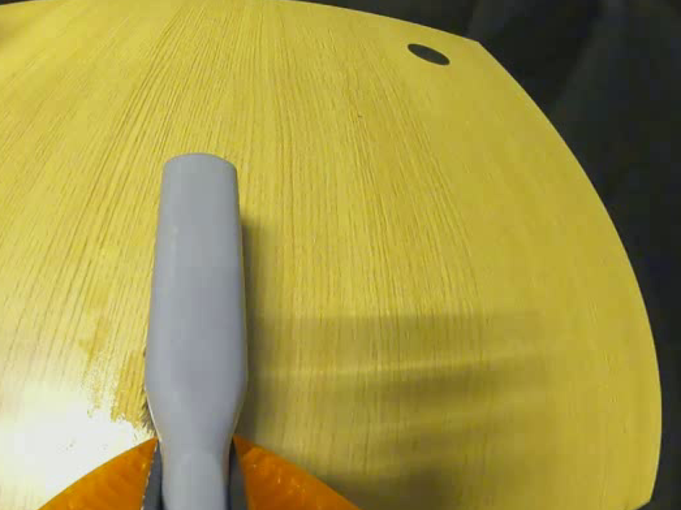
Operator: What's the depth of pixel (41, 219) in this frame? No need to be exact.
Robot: ~0.17 meters
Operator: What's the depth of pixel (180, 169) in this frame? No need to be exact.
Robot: ~0.15 meters
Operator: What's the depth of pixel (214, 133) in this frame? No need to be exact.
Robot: ~0.24 meters
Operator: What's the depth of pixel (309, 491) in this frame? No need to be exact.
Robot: ~0.10 meters
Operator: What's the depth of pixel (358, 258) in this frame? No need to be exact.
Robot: ~0.21 meters
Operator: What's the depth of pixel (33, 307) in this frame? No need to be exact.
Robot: ~0.14 meters
